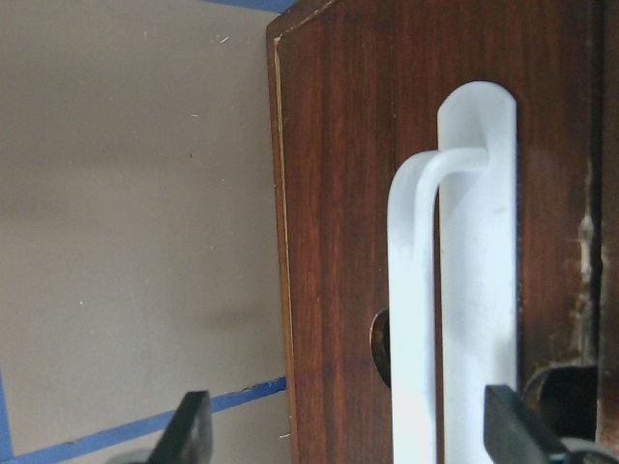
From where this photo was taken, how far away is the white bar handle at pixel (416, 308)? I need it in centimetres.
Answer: 13.2 centimetres.
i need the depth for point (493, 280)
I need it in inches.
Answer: 5.6 inches.
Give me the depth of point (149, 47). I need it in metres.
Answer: 0.241 metres.
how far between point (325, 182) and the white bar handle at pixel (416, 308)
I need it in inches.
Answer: 4.6 inches.
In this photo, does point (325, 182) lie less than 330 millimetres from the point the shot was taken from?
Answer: Yes.
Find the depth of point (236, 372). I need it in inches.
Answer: 11.2 inches.
